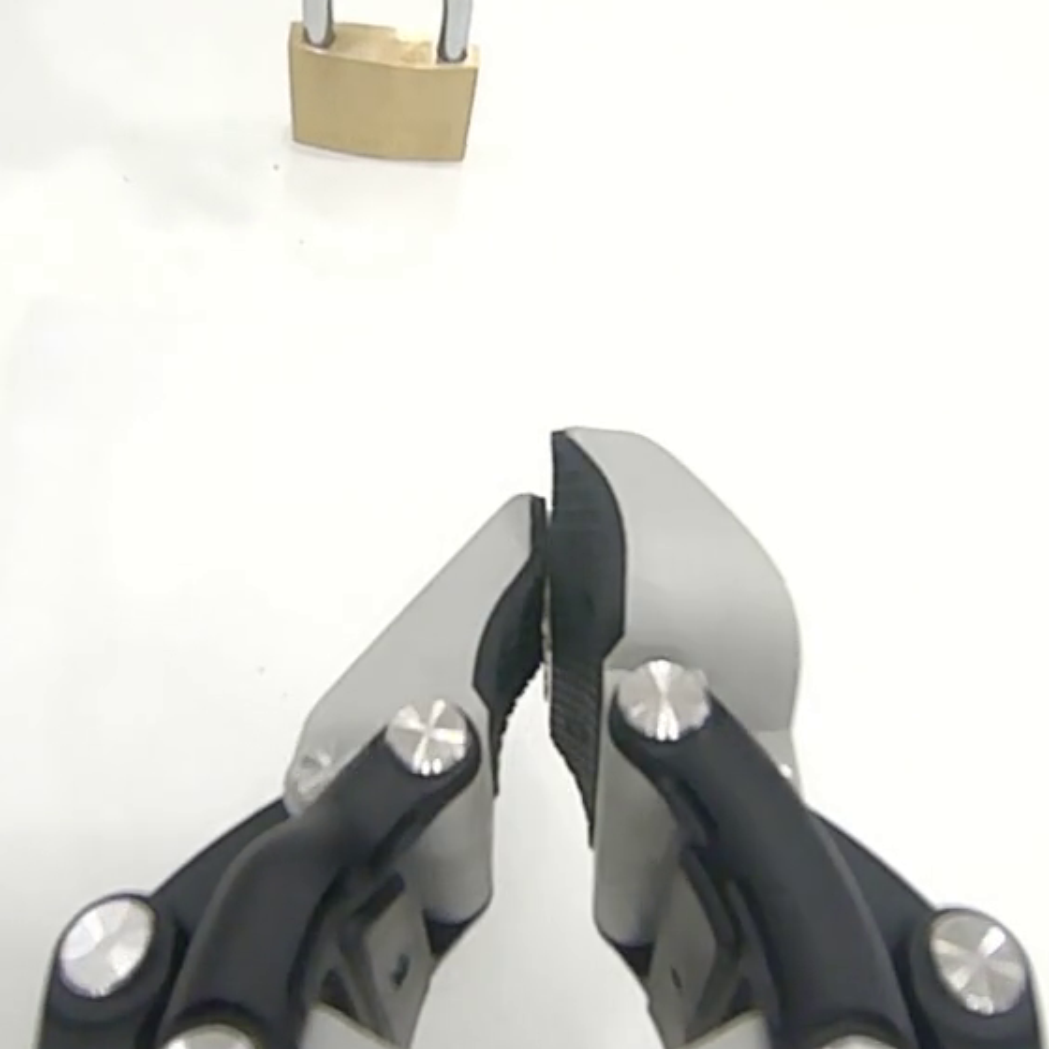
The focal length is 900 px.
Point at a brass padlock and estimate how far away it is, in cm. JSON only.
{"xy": [371, 90], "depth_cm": 21.6}
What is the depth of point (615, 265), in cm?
23.5
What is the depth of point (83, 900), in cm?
15.7
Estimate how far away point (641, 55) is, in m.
0.27
